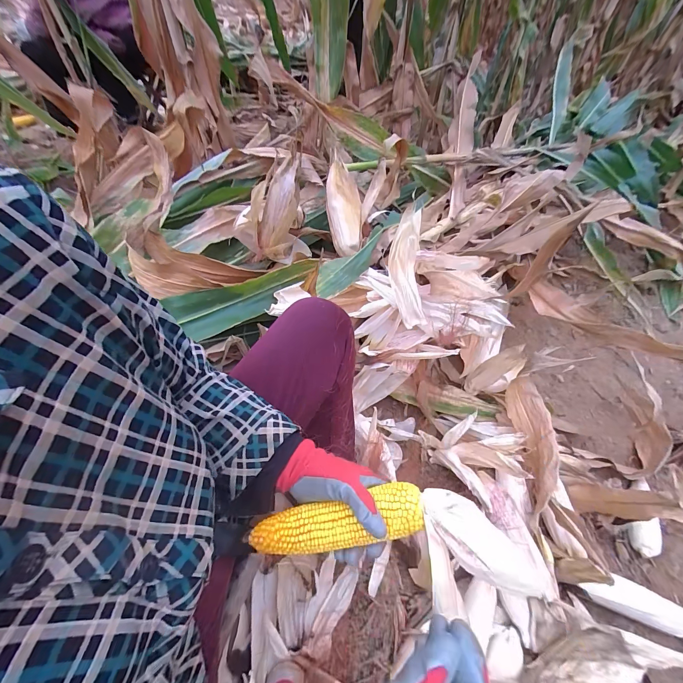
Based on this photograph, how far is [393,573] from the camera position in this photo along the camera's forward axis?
0.59 metres

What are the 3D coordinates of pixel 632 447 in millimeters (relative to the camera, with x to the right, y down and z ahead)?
(796, 291, 821)

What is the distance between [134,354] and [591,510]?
897mm

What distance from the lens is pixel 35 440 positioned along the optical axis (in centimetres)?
17.5

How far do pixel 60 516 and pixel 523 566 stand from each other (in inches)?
16.23

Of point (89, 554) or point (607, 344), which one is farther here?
point (607, 344)

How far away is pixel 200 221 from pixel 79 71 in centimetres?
138.9

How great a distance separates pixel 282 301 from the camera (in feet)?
2.28

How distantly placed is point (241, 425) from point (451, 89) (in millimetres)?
1578

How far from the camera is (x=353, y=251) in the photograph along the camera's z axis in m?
0.79

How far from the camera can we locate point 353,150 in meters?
1.04

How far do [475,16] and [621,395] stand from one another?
54.87 inches

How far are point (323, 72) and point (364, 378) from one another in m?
1.16

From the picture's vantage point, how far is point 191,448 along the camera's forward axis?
0.951 feet

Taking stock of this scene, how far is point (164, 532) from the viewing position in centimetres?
24.7

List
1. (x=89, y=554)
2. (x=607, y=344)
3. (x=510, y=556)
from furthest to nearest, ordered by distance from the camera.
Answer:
(x=607, y=344) → (x=510, y=556) → (x=89, y=554)

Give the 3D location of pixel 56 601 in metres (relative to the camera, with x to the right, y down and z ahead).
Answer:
(-0.169, 0.154, 0.178)

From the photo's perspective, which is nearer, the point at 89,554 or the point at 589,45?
the point at 89,554

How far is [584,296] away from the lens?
2.967 feet

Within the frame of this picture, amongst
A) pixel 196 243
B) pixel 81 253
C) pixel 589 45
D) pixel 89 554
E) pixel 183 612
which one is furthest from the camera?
pixel 589 45

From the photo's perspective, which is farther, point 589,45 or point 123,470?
point 589,45

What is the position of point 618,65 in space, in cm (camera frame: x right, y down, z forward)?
(159.0, -158.4, 172.3)

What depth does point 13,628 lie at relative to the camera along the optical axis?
0.16m
